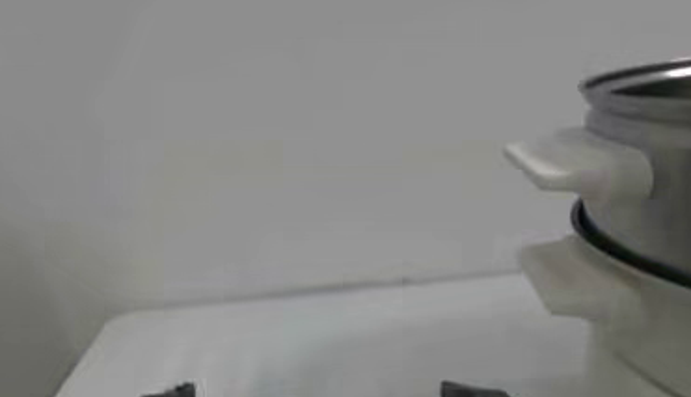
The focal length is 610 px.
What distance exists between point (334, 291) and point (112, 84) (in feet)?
1.02

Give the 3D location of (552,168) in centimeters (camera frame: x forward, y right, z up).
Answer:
(27.7, 8.9, 1.2)

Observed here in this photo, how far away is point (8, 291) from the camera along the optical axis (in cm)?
63.7

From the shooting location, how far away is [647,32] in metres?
0.63

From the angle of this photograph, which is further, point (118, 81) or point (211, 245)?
point (211, 245)

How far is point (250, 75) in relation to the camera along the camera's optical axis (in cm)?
60.7

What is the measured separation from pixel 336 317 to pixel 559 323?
8.01 inches

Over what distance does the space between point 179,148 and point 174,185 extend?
39 millimetres

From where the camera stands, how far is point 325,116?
24.55 inches

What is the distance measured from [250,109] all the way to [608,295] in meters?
0.42

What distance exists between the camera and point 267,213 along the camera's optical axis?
0.64 m

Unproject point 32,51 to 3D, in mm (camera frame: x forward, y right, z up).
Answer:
(582, -306, 143)

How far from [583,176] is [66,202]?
52.7 centimetres

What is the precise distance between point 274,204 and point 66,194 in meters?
0.22

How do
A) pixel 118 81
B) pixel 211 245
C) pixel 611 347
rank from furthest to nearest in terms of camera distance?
1. pixel 211 245
2. pixel 118 81
3. pixel 611 347

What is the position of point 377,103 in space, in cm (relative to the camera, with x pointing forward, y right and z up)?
(62.5, 3.0, 9.3)

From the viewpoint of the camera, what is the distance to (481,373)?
0.48 metres

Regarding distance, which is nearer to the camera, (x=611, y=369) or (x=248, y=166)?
(x=611, y=369)

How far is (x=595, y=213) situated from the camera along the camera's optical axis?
12.56 inches

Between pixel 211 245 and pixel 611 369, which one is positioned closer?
pixel 611 369

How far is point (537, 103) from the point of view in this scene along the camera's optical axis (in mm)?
639

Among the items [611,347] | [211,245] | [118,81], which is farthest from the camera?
[211,245]

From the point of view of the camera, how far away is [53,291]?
0.64 metres
